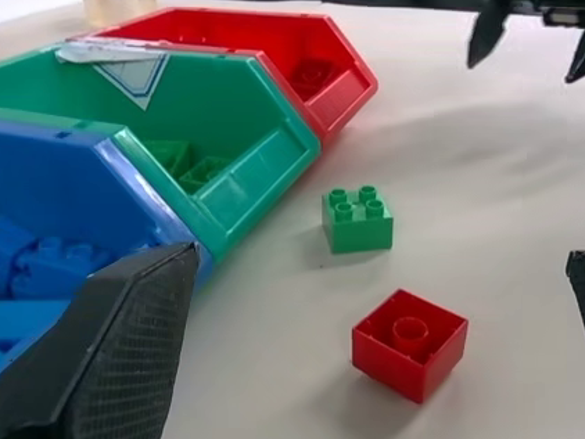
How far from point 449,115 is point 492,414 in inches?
11.36

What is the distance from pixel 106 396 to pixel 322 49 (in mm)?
385

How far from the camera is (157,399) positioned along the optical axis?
82 millimetres

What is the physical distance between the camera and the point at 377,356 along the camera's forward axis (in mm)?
197

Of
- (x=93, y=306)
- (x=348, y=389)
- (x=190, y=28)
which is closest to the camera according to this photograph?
(x=93, y=306)

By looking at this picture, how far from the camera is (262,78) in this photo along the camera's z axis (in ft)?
1.033

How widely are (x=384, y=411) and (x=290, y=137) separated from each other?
169 mm

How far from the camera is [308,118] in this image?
32.8cm

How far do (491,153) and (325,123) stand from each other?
0.121 m

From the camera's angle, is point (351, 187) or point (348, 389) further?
point (351, 187)

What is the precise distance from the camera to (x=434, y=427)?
190 mm

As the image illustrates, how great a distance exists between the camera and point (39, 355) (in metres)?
0.066

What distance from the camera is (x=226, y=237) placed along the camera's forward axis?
0.788ft

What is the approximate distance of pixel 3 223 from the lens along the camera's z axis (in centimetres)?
26.0

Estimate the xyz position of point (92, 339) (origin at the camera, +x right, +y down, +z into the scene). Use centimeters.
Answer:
(-2.4, 1.4, 6.7)

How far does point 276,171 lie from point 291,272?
5.4 centimetres

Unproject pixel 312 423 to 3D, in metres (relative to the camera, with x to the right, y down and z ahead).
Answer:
(0.008, 0.074, 0.197)

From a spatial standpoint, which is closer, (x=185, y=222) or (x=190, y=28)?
(x=185, y=222)

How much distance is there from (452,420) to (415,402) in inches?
0.59

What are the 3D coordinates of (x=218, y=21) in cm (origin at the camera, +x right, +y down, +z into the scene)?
(-6.0, -16.3, 45.7)

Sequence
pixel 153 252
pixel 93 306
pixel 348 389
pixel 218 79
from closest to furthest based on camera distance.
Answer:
pixel 93 306 < pixel 153 252 < pixel 348 389 < pixel 218 79

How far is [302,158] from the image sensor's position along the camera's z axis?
30.9 cm
